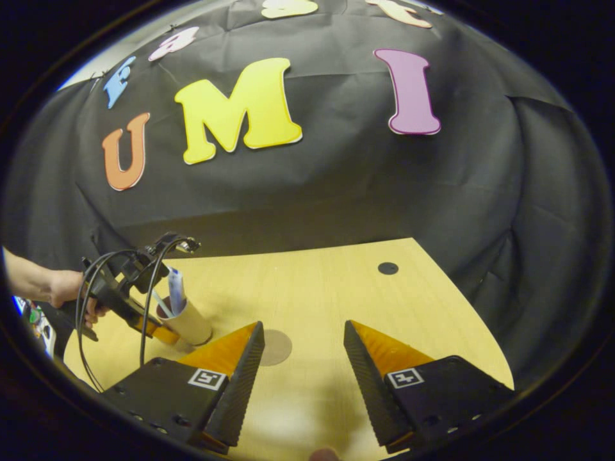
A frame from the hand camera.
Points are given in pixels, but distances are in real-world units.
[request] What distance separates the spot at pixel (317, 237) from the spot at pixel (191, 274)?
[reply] 40.7 cm
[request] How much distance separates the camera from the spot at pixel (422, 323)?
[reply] 30.6 cm
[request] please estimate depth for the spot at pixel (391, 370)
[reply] 7.1 cm
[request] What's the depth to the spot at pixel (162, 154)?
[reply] 47.9 cm
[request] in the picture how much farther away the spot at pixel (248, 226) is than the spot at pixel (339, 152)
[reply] 11.1 cm
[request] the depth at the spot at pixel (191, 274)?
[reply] 54.4 cm
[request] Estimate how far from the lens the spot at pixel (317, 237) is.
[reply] 59.3 cm
